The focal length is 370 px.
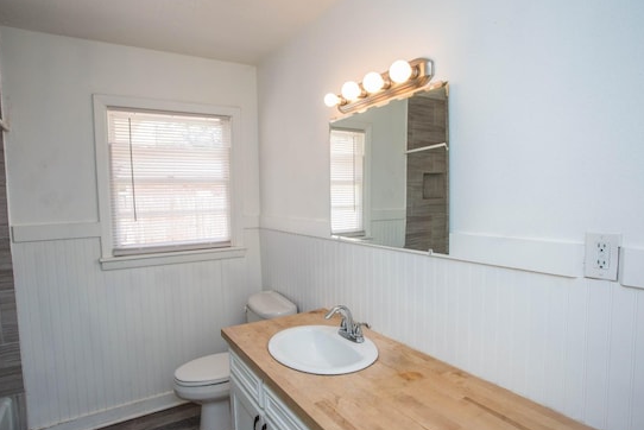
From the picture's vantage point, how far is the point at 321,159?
2.10m

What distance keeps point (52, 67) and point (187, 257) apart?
141cm

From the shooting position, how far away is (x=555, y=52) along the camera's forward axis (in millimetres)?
1060

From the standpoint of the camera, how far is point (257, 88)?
2.83 metres

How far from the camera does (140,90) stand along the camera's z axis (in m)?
2.44

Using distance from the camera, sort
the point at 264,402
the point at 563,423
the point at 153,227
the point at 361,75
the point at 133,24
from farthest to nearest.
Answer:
the point at 153,227
the point at 133,24
the point at 361,75
the point at 264,402
the point at 563,423

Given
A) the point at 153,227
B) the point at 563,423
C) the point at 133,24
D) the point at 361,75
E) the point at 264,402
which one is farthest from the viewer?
the point at 153,227

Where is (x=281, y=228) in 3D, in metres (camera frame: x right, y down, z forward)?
(-0.29, 0.10, 2.57)

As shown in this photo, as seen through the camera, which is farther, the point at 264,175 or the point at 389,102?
the point at 264,175

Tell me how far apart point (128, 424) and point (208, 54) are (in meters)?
2.54

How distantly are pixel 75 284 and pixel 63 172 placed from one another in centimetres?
70

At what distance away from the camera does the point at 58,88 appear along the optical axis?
222 cm

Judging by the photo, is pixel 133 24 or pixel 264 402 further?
pixel 133 24

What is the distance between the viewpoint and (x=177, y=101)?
100 inches

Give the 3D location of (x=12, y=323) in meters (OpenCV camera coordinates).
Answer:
(-1.80, 0.63, 2.10)

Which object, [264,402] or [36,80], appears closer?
[264,402]

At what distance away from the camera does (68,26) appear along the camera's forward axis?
2.11 meters

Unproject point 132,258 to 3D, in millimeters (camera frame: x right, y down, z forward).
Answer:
(-1258, 289, 2426)

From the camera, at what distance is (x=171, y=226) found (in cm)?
260

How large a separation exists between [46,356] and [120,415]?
609 mm

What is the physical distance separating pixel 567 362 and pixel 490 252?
372mm

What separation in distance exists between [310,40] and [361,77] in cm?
58

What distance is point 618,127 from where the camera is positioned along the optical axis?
940 millimetres
